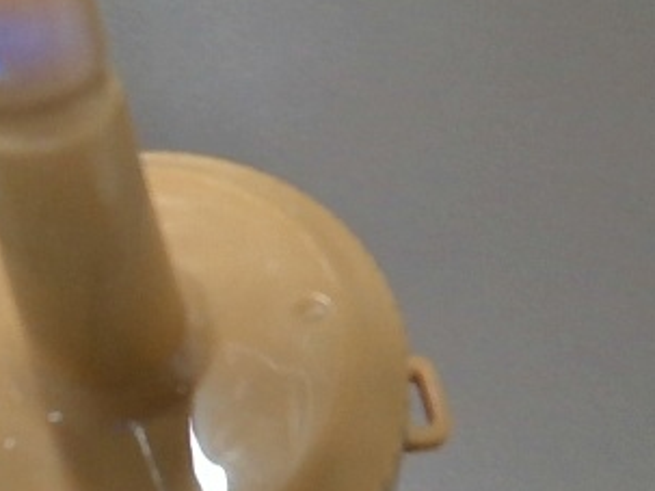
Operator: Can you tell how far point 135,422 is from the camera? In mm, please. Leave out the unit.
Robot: 73
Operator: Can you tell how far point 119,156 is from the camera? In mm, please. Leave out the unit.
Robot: 66
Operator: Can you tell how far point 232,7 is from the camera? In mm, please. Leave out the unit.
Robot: 364
